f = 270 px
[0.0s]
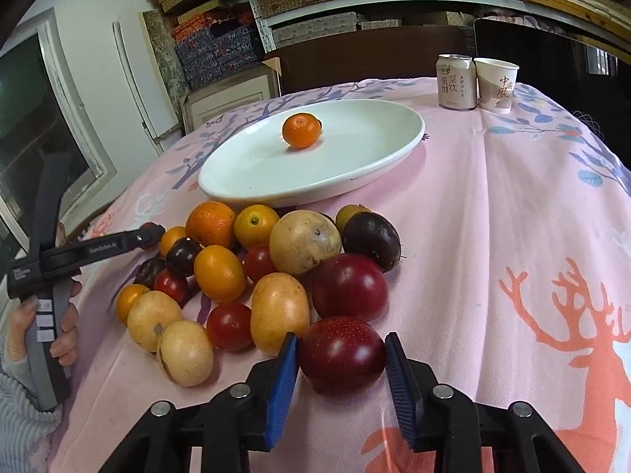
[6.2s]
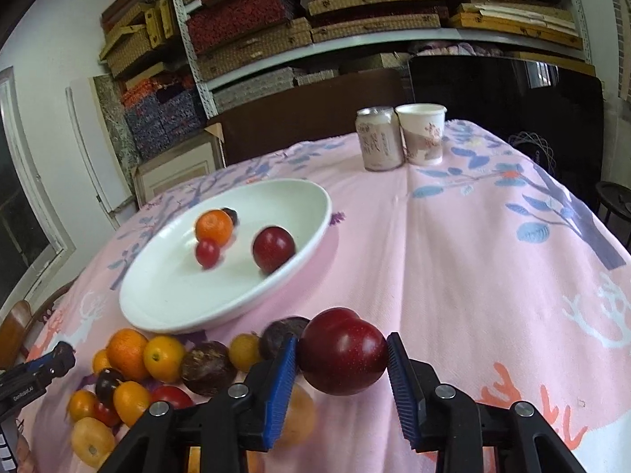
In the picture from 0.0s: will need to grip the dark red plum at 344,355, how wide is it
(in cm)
3.6 cm
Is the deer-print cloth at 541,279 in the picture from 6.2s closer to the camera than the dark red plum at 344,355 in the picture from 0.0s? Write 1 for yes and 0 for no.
0
